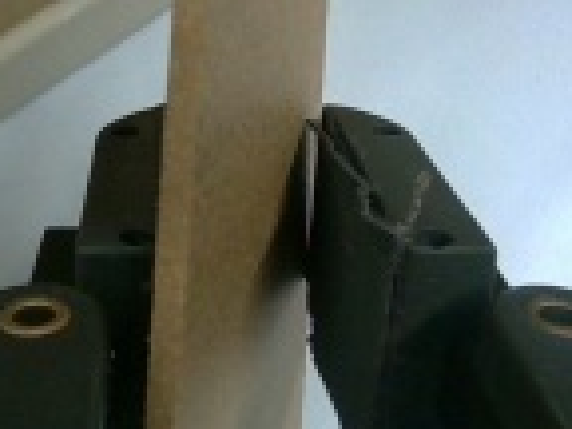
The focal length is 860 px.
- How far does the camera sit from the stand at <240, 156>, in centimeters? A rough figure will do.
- Approx. 8 cm.
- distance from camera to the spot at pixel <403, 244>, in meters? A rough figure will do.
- Approx. 0.08 m.
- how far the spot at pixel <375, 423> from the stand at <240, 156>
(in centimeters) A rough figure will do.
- Approx. 3 cm.
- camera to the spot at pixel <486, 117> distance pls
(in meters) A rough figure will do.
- Approx. 0.19 m.
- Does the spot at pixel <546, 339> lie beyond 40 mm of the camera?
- Yes.
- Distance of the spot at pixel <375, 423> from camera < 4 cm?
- No.
